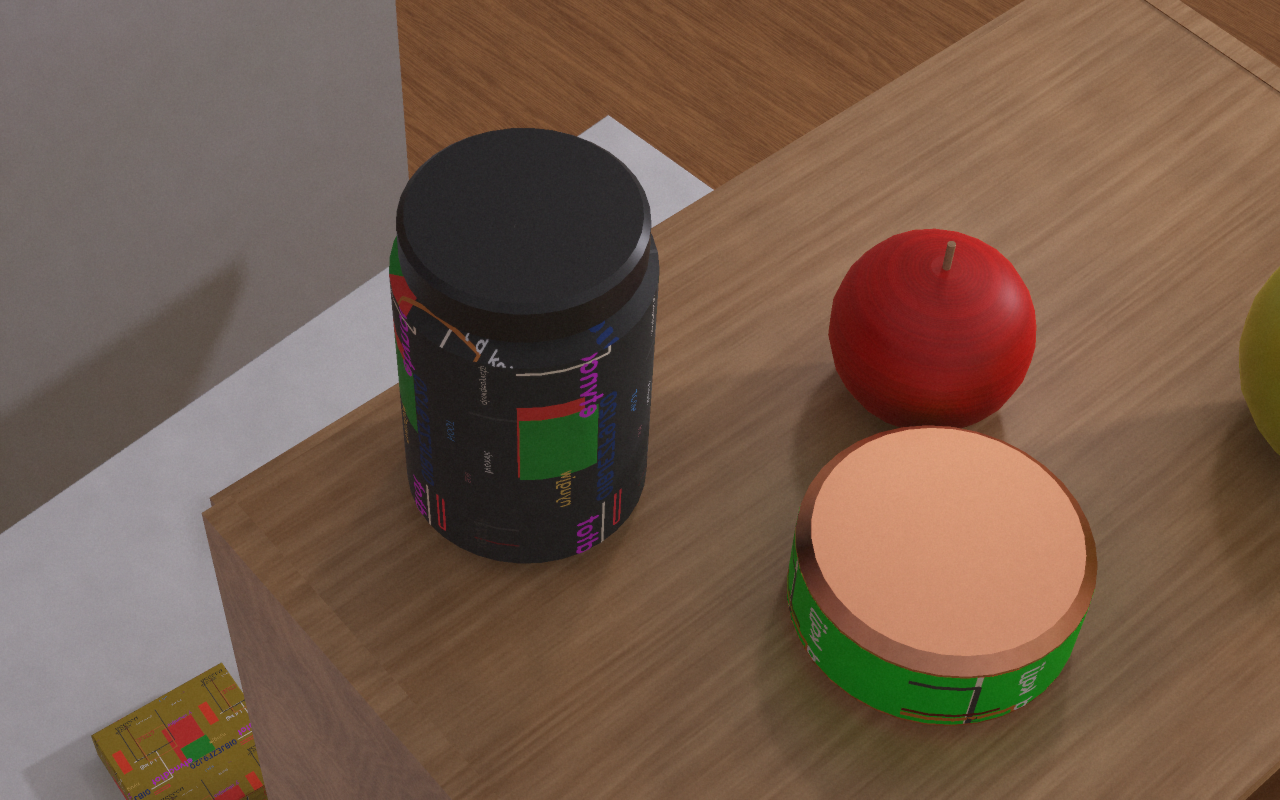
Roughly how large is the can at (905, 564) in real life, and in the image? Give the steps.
Actual size ~ 8.3 cm
Endpoints: (795, 527), (1082, 623)
Apparent size = sqrt((1082 - 795)**2 + (623 - 527)**2) = 303 px
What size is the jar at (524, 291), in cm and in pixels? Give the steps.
Actual size ~ 12.8 cm
Endpoints: (524, 128), (524, 562)
Apparent size = 562 - 128 = 434 px
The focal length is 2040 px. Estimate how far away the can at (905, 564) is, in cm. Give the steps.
Depth = focal length * actual size / apparent size = 2040 * 8.3 / 303 = 55.9 cm
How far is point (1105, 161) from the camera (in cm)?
71.3
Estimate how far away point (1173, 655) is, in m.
0.59
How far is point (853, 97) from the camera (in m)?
2.74
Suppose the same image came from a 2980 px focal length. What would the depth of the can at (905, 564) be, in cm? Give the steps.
Depth = focal length * actual size / apparent size = 2980 * 8.3 / 303 = 81.6 cm
